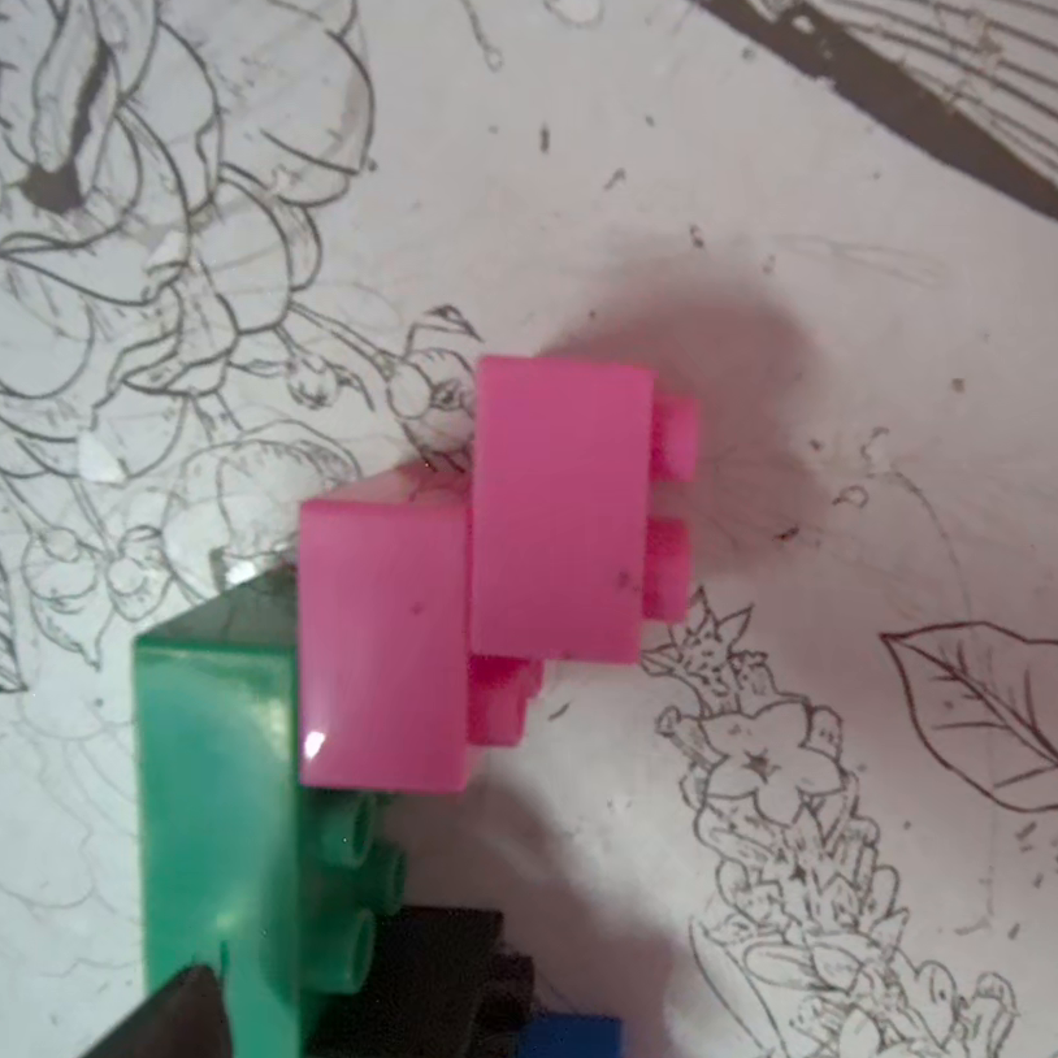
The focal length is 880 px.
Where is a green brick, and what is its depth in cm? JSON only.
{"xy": [272, 872], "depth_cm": 10.4}
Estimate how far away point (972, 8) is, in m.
0.118
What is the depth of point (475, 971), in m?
0.123
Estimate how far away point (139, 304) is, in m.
0.125
